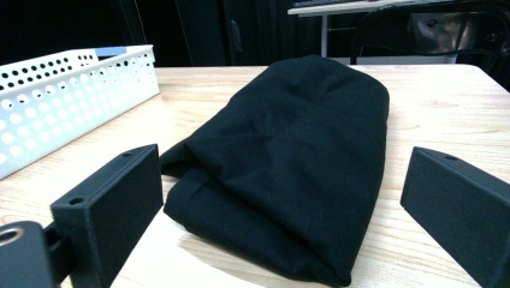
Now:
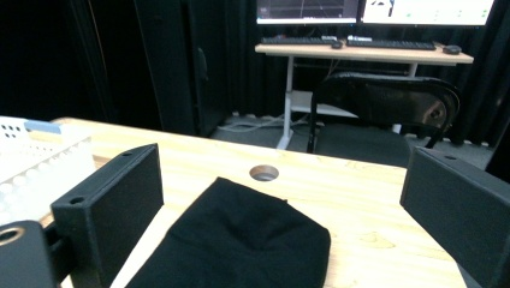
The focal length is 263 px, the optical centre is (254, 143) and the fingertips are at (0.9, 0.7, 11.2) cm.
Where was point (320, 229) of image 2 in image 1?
[377, 82]
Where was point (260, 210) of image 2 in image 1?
[318, 69]
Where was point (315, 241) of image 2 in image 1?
[374, 89]
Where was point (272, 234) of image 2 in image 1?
[329, 88]
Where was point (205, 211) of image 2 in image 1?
[265, 79]
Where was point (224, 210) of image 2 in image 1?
[283, 75]
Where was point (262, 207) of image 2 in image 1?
[320, 66]
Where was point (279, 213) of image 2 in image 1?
[337, 70]
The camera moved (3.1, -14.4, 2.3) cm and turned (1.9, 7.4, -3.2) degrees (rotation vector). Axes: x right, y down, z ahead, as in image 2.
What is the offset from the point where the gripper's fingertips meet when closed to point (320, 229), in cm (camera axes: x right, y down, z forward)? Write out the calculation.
Same point in image 1: (377, 82)
Lens distortion: small
Corrected for the turn = (377, 82) rotated by (-1.9, -7.4, 3.2) degrees = (340, 100)
Shift in y = 100 - 229 = -129 px
Pixels from centre = 100 - 143 = -43 px
Depth = (focal length * move down - pixels from centre * move ahead) / shift = (263 * (-14.4) - (-43) * 2.3) / (-129) = (-3787.2 - (-98.9)) / (-129) = -3688.3 / (-129) = 28.6 cm
Right of the camera = (x - centre x) * depth / focal length = (320 - 254) * 28.6 / 263 = 7.2 cm
Down from the camera = (y - centre y) * depth / focal length = (229 - 143) * 28.6 / 263 = 9.4 cm
Offset = (right, down, depth) - fingertips = (7.2, 9.4, 28.6) - (0.9, 0.7, 11.2) = (6.3, 8.7, 17.4) cm
Would the fingertips close on that exact spot? no
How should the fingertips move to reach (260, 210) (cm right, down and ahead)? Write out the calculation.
Same point in image 1: (318, 69)
Lens distortion: small
Corrected for the turn = (318, 69) rotated by (-1.9, -7.4, 3.2) degrees = (286, 83)
Shift in y = 83 - 210 = -127 px
Pixels from centre = 83 - 143 = -60 px
Depth = (focal length * move down - pixels from centre * move ahead) / shift = (263 * (-14.4) - (-60) * 2.3) / (-127) = (-3787.2 - (-138)) / (-127) = -3649.2 / (-127) = 28.7 cm
Right of the camera = (x - centre x) * depth / focal length = (260 - 254) * 28.7 / 263 = 0.7 cm
Down from the camera = (y - centre y) * depth / focal length = (210 - 143) * 28.7 / 263 = 7.3 cm
Offset = (right, down, depth) - fingertips = (0.7, 7.3, 28.7) - (0.9, 0.7, 11.2) = (-0.2, 6.6, 17.5) cm
Would the fingertips close on that exact spot? no
